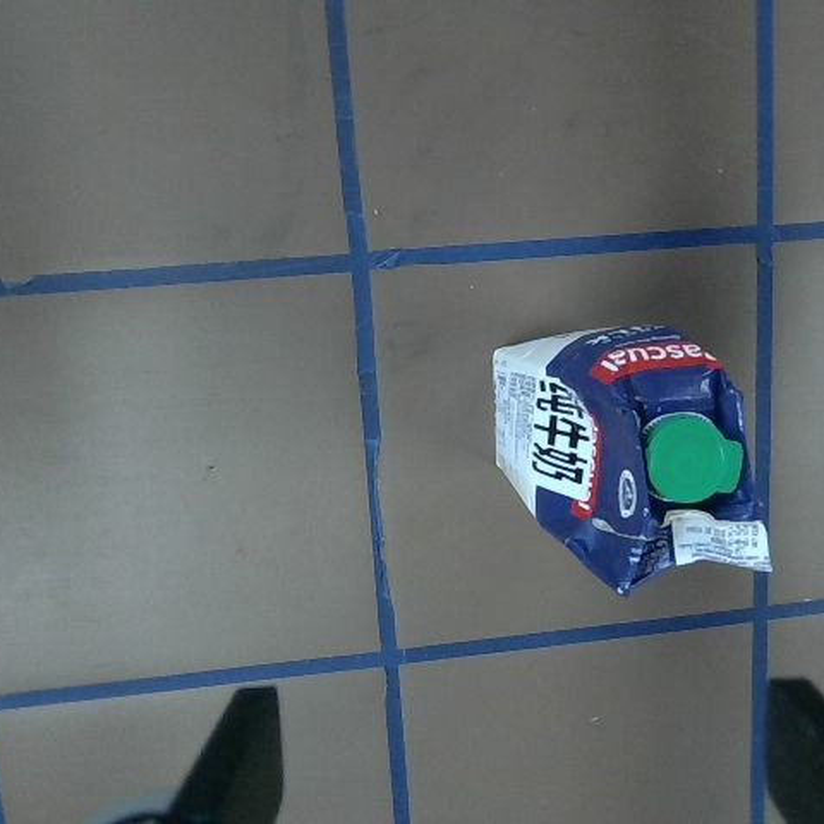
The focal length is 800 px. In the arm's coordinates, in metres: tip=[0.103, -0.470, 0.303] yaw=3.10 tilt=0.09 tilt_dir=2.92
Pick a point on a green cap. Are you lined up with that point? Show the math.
Green cap: pixel (692, 464)
Where the gripper would land: (431, 444)
Offset right in the image ≈ 0.084 m
Offset up in the image ≈ 0.021 m (measured parallel to the ground, though from here the point appears below the landing spot)
Image right, in the arm's axes = (cos(yaw), sin(yaw)) = (cos(3.10), sin(3.10)) = (-0.999, 0.042)
Image up, in the arm's axes = (-sin(yaw), cos(yaw)) = (-0.042, -0.999)
Move = offset right × image right + offset up × image up = 0.084 × (-0.999, 0.042) + 0.021 × (-0.042, -0.999) = (-0.085, -0.017) m
Goal = tip + move = (0.103, -0.470) + (-0.085, -0.017) = (0.018, -0.487) m
Distance to move = √((-0.085)² + (-0.017)²) = 0.087 m
Lined up (within 0.02 m)? 0.087 ≥ 0.02, so no
